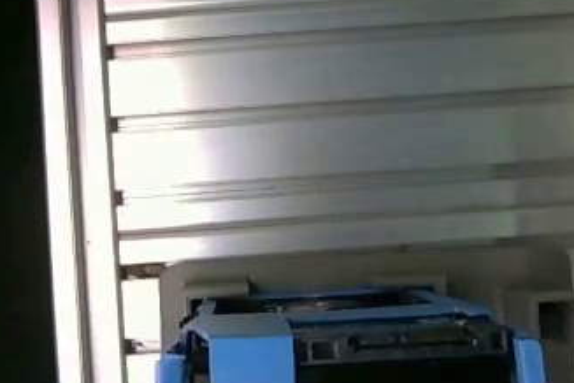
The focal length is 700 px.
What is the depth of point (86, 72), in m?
0.377
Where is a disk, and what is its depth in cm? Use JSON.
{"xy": [402, 368], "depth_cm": 21.6}
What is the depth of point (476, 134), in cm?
37.6
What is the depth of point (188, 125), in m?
0.377
